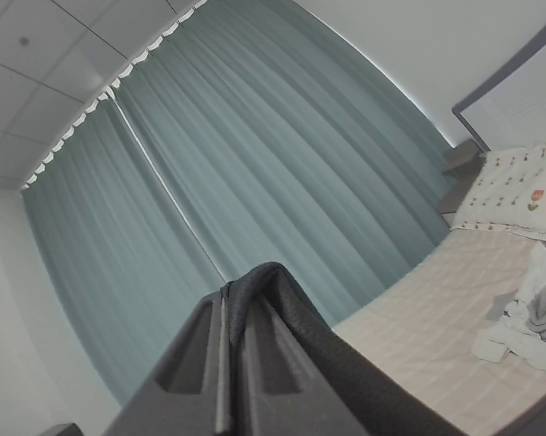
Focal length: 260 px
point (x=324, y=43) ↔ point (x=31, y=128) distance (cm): 262.8
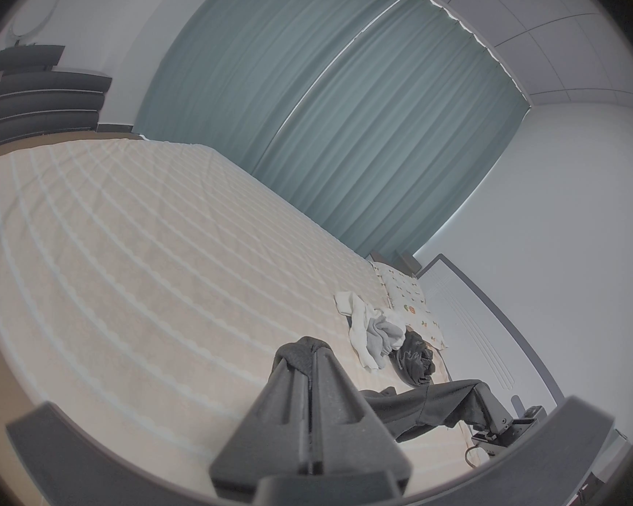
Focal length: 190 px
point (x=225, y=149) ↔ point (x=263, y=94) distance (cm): 58.9
